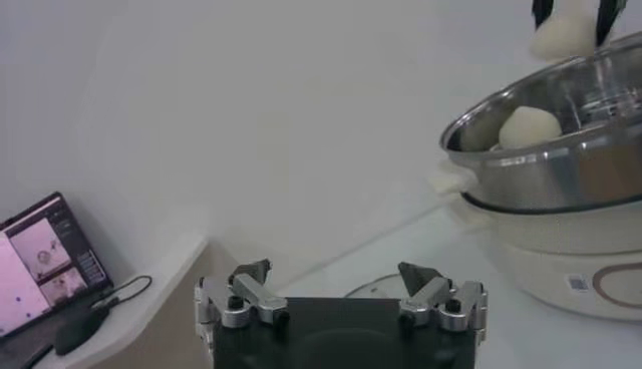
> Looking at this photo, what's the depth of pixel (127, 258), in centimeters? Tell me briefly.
Maybe 79.3cm.
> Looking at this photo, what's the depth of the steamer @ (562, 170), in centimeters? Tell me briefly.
Maybe 29.4cm.
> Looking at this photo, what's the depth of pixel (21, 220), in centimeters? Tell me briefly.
Maybe 74.8cm.
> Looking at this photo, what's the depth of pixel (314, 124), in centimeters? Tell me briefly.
Maybe 70.5cm.
